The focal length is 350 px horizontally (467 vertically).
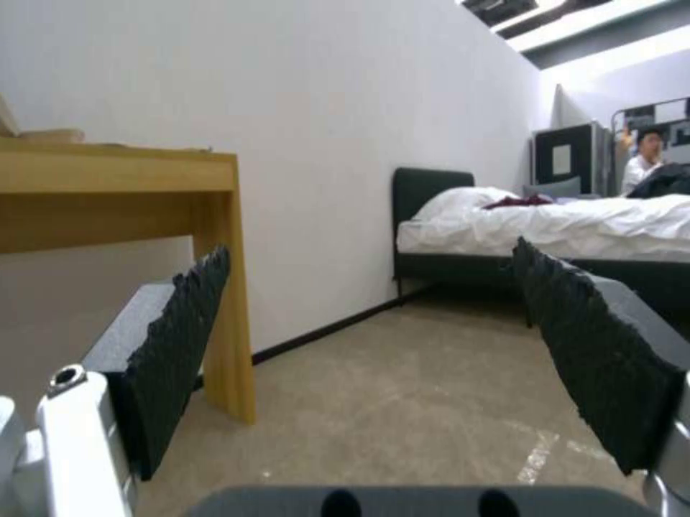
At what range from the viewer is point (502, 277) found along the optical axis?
2204 mm

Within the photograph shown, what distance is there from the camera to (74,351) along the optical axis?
1317 millimetres

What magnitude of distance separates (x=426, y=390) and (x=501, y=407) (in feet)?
0.966

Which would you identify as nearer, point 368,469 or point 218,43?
point 368,469

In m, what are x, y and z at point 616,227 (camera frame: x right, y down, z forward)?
(1.413, -0.114, 1.827)

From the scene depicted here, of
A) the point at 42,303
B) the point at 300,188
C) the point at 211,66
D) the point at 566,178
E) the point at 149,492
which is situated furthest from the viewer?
the point at 566,178

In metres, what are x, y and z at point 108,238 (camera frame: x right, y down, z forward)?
(-0.894, -0.050, 1.316)

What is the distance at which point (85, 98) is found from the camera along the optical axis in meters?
1.306

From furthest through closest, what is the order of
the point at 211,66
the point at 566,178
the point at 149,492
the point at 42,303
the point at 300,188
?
the point at 566,178
the point at 300,188
the point at 211,66
the point at 42,303
the point at 149,492

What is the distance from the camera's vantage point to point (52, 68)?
123.5 cm

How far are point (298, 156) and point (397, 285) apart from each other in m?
1.178

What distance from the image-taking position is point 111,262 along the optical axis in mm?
1408

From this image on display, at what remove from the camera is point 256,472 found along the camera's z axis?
42.34 inches

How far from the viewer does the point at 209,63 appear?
1.646m

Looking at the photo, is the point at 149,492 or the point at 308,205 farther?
the point at 308,205

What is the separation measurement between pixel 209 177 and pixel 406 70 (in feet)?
6.826

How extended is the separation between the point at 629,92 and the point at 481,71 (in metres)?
3.201

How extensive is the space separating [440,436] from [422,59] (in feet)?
8.389

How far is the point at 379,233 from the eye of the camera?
2.619 metres

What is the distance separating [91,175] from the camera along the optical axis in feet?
3.341

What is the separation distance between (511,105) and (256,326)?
4.243 meters

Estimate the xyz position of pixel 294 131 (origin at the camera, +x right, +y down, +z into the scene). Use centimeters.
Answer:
(-29.5, -53.8, 201.9)

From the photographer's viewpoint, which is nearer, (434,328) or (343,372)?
(343,372)
